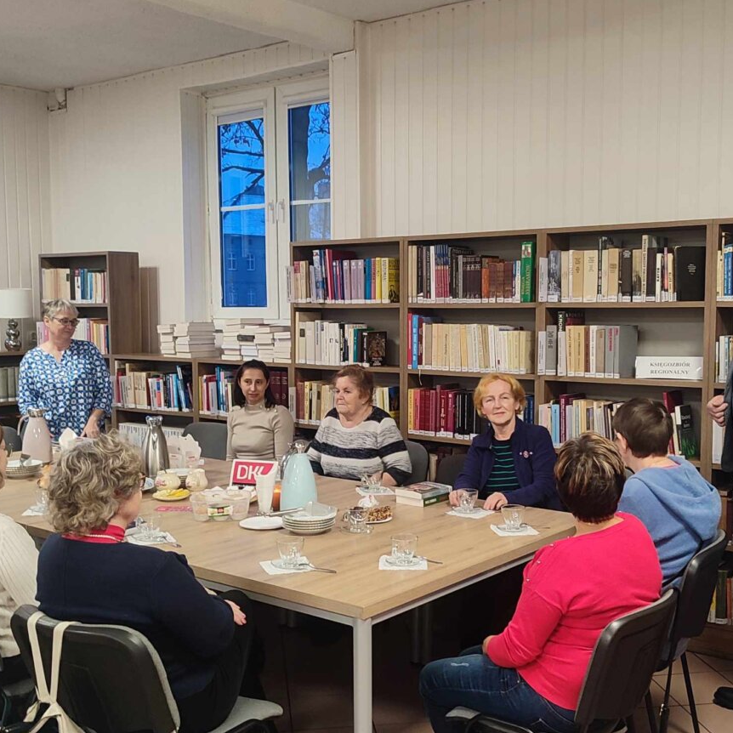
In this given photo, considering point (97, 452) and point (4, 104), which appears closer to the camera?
point (97, 452)

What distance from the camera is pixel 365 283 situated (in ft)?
17.4

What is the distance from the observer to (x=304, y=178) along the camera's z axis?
6.25 m

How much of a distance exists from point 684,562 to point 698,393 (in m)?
1.63

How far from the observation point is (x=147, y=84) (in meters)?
6.74

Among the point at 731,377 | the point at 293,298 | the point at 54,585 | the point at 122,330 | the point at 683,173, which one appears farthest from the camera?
the point at 122,330

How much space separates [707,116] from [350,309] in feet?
7.48

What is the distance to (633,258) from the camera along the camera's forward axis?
4.32 meters

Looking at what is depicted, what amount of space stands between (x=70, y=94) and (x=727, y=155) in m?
4.91

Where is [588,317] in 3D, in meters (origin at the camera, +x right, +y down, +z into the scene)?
(1.11, -0.24, 4.77)

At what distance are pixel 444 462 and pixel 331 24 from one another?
2571mm

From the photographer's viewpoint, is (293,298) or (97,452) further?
(293,298)

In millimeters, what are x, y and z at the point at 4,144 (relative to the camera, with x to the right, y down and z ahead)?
(-2635, -1613, 7061)

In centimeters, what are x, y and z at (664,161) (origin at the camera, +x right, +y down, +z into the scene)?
(142, -97, 454)

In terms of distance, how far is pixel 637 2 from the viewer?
180 inches

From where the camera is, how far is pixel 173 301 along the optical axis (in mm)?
6705

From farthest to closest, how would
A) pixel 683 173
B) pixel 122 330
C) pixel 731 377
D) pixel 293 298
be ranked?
pixel 122 330 > pixel 293 298 > pixel 683 173 > pixel 731 377

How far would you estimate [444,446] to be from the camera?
5159 mm

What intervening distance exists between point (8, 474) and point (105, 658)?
7.87 feet

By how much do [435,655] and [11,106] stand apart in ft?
17.1

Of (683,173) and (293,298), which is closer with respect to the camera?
(683,173)

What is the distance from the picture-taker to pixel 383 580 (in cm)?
264

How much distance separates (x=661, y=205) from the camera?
180 inches
